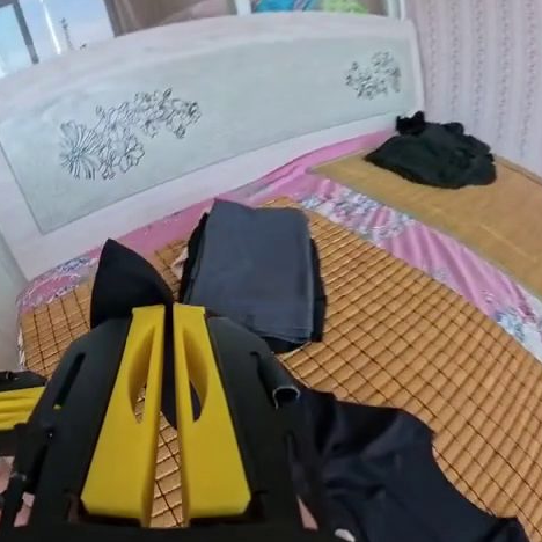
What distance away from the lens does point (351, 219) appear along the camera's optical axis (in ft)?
3.187

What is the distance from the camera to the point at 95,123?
2.568 feet

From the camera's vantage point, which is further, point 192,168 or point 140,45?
point 192,168

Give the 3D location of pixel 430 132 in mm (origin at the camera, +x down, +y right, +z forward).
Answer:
(-572, 699, 1279)

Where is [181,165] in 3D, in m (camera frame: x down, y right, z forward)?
(-0.344, -0.271, 0.988)

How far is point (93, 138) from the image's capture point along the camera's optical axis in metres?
0.794

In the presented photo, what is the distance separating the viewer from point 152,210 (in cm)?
98.9

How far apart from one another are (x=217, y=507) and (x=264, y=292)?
58.8 cm

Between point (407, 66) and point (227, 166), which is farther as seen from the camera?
point (407, 66)

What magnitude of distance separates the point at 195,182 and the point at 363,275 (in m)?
0.611

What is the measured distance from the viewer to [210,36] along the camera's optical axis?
888 mm

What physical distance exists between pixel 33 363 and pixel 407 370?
794 millimetres

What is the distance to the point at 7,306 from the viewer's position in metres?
0.923

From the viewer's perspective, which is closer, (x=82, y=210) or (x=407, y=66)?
(x=82, y=210)

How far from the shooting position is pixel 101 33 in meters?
0.709

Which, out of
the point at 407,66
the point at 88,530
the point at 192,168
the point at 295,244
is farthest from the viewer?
the point at 407,66

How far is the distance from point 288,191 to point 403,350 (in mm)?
684

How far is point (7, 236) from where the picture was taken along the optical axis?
0.736m

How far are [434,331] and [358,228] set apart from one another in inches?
15.02

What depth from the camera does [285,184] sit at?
1157 millimetres

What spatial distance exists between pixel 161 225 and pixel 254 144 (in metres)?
0.441

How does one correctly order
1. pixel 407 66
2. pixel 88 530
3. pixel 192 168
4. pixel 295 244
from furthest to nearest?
pixel 407 66 > pixel 192 168 > pixel 295 244 > pixel 88 530

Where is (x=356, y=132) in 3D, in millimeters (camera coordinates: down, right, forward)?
(-599, 399, 1392)
